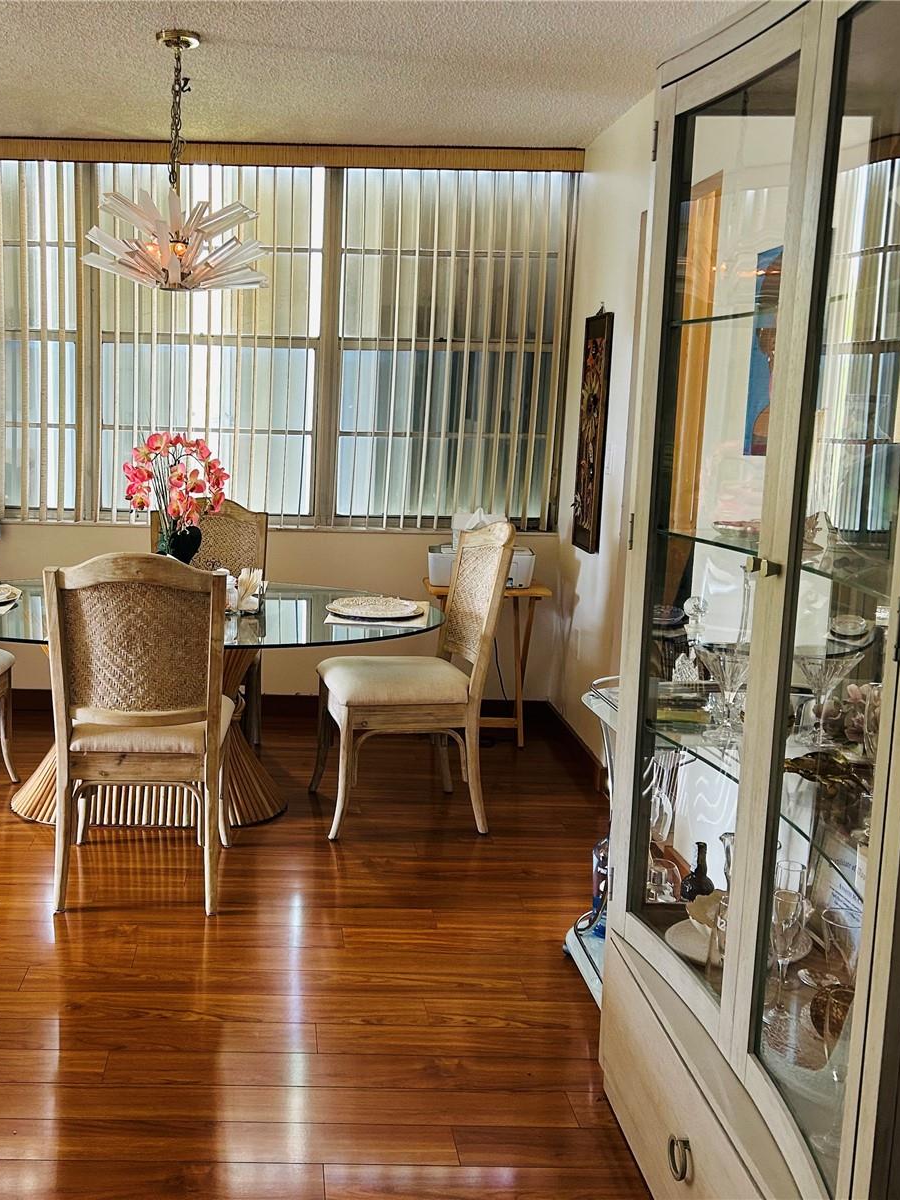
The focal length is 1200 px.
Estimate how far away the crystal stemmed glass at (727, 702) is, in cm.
223.8
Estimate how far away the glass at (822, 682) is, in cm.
232.3
